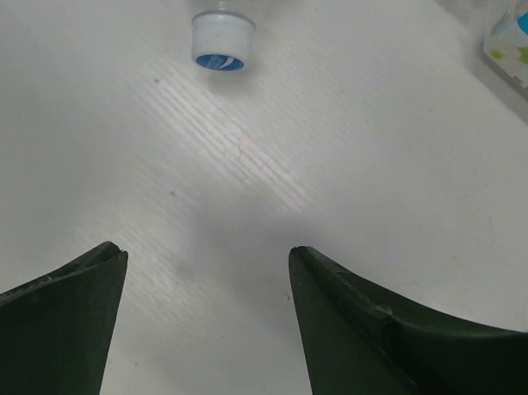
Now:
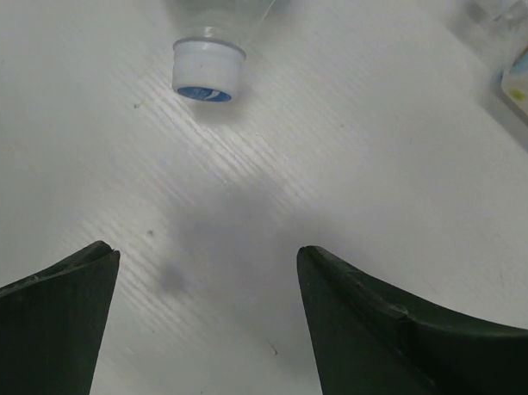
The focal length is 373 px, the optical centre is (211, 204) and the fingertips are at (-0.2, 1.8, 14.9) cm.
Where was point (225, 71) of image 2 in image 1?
[238, 39]
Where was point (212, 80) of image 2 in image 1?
[227, 47]
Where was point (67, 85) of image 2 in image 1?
[94, 64]
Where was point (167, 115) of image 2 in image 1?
[185, 88]
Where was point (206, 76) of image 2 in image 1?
[222, 44]
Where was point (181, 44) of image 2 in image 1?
[198, 18]
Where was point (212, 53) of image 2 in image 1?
[226, 24]
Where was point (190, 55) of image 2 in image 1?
[207, 26]
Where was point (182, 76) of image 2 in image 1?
[200, 45]
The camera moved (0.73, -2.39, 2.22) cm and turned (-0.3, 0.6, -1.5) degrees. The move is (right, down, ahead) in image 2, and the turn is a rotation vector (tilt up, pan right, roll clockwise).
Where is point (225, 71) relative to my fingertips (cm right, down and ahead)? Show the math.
Same point in image 1: (238, 39)
Lens distortion: small
With the camera's turn undone = (238, 39) rotated by (0.3, -0.6, 1.5) degrees = (238, 38)
Shift in y = 38 − 71 = -33 px
Pixels from centre = 38 − 204 = -166 px
Depth = (focal length × move down − pixels from centre × move ahead) ÷ shift = (373 × (-2.39) − (-166) × 2.22) ÷ (-33) = (-891.47 − (-368.52)) ÷ (-33) = -522.95 ÷ (-33) = 15.8 cm
Right of the camera = (x − centre x) × depth ÷ focal length = (225 − 211) × 15.8 ÷ 373 = 0.6 cm
Down from the camera = (y − centre y) × depth ÷ focal length = (71 − 204) × 15.8 ÷ 373 = -5.6 cm
From the fingertips = (right, down, depth) − fingertips = (0.6, -5.6, 15.8) − (-0.2, 1.8, 14.9) = (0.8, -7.4, 0.9) cm
Between the fingers? no
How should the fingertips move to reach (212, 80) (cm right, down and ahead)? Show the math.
Same point in image 1: (227, 47)
Lens distortion: small
With the camera's turn undone = (227, 47) rotated by (0.3, -0.6, 1.5) degrees = (227, 45)
Shift in y = 45 − 80 = -35 px
Pixels from centre = 45 − 204 = -159 px
Depth = (focal length × move down − pixels from centre × move ahead) ÷ shift = (373 × (-2.39) − (-159) × 2.22) ÷ (-35) = (-891.47 − (-352.98)) ÷ (-35) = -538.49 ÷ (-35) = 15.4 cm
Right of the camera = (x − centre x) × depth ÷ focal length = (212 − 211) × 15.4 ÷ 373 = 0.0 cm
Down from the camera = (y − centre y) × depth ÷ focal length = (80 − 204) × 15.4 ÷ 373 = -5.1 cm
From the fingertips = (right, down, depth) − fingertips = (0.0, -5.1, 15.4) − (-0.2, 1.8, 14.9) = (0.2, -6.9, 0.5) cm
Between the fingers? no
